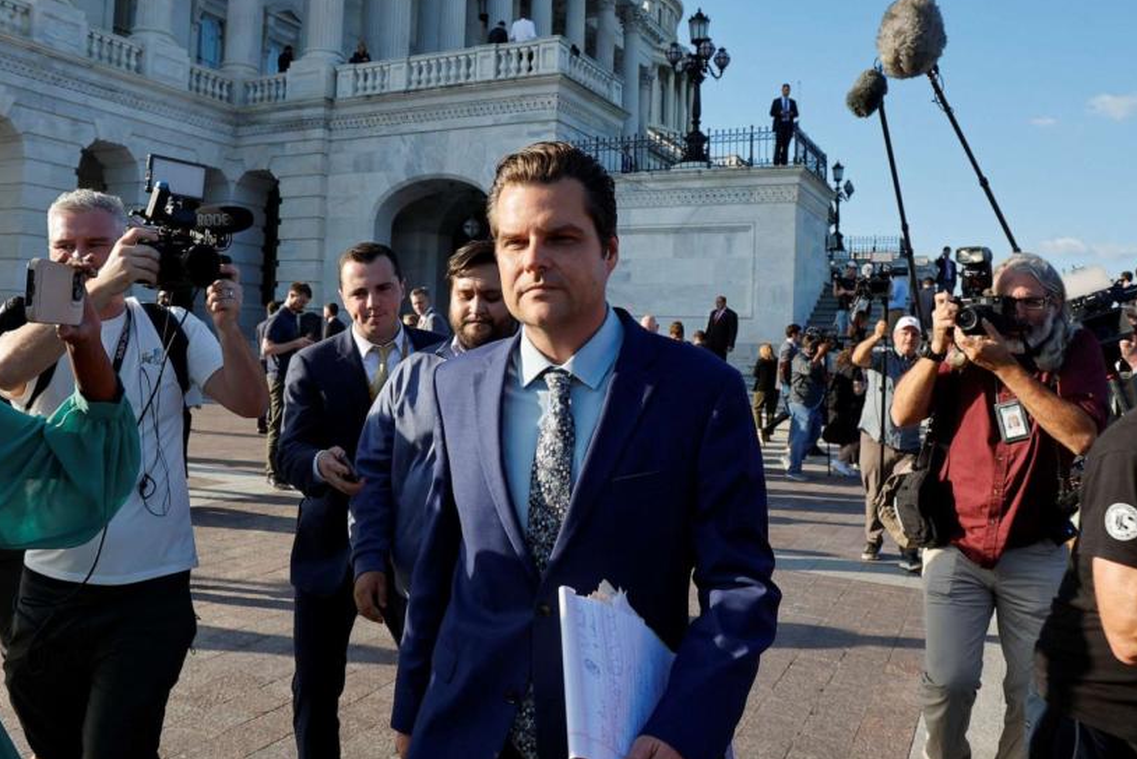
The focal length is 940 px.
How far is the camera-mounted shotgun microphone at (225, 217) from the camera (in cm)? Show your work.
Opposite edges: (195, 219), (254, 219)
True size across the line of sight ≈ 20.3 cm
Apparent size = 254 − 195 = 59 px
Distance = focal length × true size / apparent size = 940 × 20.3 / 59 = 323.4 cm
